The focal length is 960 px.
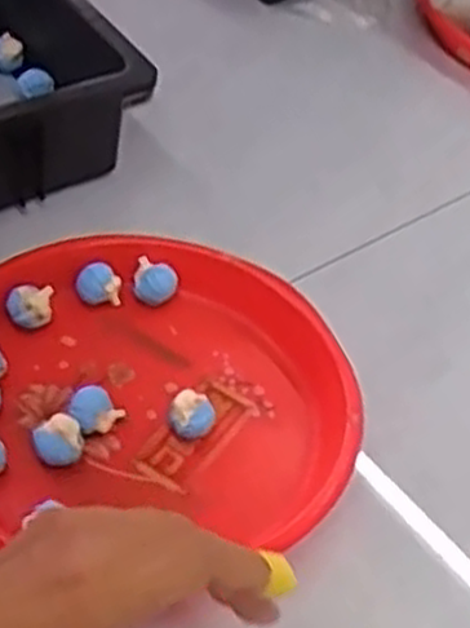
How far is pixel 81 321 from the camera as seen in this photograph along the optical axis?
0.62 metres

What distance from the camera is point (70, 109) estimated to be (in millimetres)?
633

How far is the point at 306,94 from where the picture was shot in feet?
2.61

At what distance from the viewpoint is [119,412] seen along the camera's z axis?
56.1 cm

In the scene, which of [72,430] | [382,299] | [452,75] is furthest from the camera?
[452,75]

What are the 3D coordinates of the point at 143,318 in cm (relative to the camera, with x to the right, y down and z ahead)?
(-6.0, 0.3, 63.2)

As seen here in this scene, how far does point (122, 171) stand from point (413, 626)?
386 millimetres

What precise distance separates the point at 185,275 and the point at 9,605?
1.034 ft

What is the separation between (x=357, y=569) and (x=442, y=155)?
380mm

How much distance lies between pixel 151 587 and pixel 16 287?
29.2cm

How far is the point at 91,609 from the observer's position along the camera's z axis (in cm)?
34.7

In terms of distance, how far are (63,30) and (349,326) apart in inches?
12.81

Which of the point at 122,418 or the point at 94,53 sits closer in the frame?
the point at 122,418

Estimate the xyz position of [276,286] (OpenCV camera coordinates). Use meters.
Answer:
(0.026, -0.017, 0.617)

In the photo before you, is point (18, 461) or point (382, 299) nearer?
point (18, 461)

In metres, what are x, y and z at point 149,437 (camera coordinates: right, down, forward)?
(-0.051, 0.073, 0.565)

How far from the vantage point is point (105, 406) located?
1.818 feet

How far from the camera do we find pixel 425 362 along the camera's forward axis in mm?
651

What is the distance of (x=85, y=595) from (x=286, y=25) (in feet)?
2.18

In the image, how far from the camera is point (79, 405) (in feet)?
1.80

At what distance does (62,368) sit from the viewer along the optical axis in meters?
0.59

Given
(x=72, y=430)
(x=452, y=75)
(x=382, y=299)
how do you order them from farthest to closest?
(x=452, y=75) → (x=382, y=299) → (x=72, y=430)
